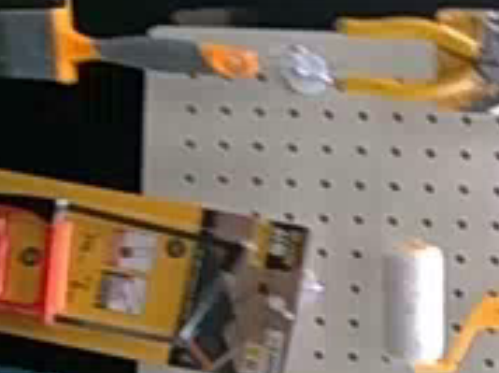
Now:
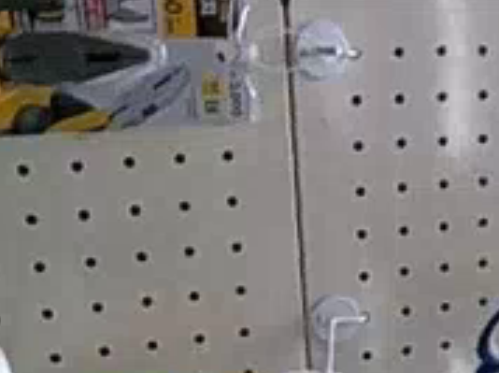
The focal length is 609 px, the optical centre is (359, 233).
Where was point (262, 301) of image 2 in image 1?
out of view
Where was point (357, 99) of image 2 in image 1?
out of view
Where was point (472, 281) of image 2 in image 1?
out of view
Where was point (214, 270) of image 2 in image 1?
out of view
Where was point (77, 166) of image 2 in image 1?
[463, 157]
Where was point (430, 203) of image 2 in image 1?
out of view
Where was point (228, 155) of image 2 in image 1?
out of view
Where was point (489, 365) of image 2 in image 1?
out of view
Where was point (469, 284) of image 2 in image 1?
out of view
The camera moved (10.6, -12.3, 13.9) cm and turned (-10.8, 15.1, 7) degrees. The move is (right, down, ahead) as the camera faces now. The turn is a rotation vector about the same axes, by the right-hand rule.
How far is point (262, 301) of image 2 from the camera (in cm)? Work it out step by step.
Same point in image 1: out of view, so can't triangulate
Depth by eye ≈ 39.8 cm
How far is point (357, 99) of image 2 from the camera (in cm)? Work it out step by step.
Same point in image 1: out of view, so can't triangulate
Depth by eye ≈ 38.8 cm
